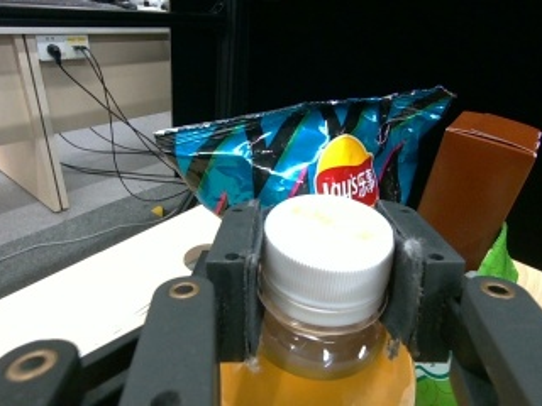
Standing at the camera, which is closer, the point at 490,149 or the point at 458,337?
the point at 458,337

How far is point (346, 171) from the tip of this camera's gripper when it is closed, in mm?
86

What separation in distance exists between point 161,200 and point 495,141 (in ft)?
5.328

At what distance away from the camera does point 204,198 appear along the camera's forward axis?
0.603 feet

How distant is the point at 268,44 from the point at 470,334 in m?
1.318

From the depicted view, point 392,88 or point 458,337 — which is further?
point 392,88

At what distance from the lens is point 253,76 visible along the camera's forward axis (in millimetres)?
1335

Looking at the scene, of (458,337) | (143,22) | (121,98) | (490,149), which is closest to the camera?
(458,337)

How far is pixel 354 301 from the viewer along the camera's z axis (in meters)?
0.073

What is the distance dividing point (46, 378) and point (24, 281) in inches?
55.61

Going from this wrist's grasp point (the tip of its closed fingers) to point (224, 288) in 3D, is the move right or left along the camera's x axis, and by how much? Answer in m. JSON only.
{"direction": "left", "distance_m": 0.025}

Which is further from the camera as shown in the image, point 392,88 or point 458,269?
point 392,88

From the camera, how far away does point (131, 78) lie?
4.983ft

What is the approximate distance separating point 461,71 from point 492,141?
2.973 ft

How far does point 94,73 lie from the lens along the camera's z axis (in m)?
1.390

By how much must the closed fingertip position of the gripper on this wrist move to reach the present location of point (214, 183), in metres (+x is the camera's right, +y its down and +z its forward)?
(-0.042, -0.016, 0.066)

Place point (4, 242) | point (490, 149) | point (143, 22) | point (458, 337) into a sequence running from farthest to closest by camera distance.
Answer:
point (4, 242) → point (143, 22) → point (490, 149) → point (458, 337)

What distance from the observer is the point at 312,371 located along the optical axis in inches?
3.03

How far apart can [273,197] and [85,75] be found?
1455 millimetres

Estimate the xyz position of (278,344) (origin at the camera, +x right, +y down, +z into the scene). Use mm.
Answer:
(2, 31, 80)

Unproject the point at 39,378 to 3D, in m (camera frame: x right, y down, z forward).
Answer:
(-0.032, 0.024, 0.052)

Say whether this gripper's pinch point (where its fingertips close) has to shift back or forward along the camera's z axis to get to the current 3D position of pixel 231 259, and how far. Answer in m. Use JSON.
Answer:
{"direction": "back", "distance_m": 0.036}

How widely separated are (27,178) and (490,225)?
178.9cm

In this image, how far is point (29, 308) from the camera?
31.0 cm

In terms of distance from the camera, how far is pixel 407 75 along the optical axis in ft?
3.408

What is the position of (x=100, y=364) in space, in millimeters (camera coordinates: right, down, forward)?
(-29, 27, 63)

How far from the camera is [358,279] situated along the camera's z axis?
72 millimetres
